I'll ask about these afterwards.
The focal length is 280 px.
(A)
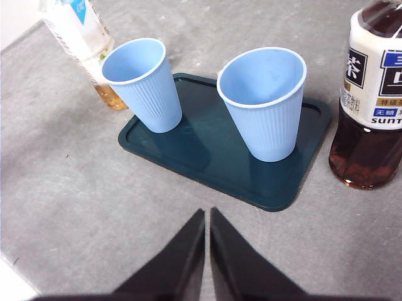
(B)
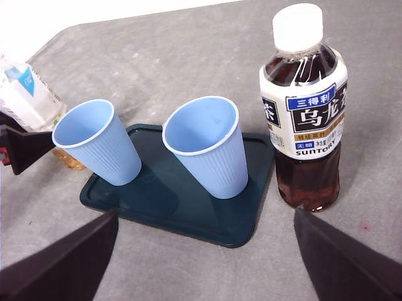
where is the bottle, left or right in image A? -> Left
